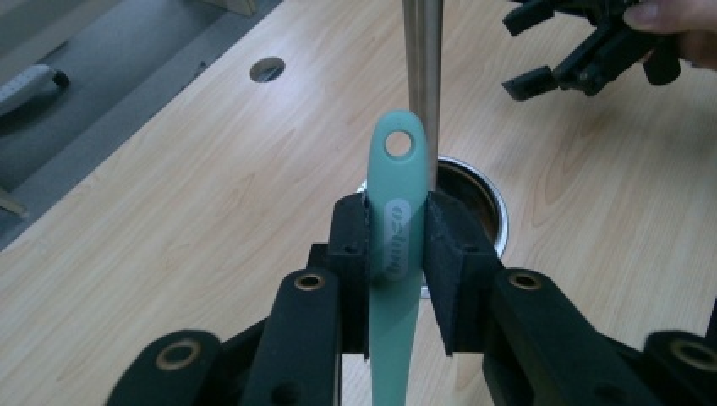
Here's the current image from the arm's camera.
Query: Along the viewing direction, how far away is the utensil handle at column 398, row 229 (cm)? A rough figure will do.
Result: 10 cm
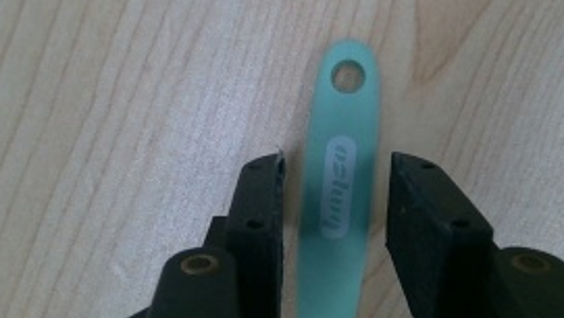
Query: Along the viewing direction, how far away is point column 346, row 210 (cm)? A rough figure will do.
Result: 11 cm
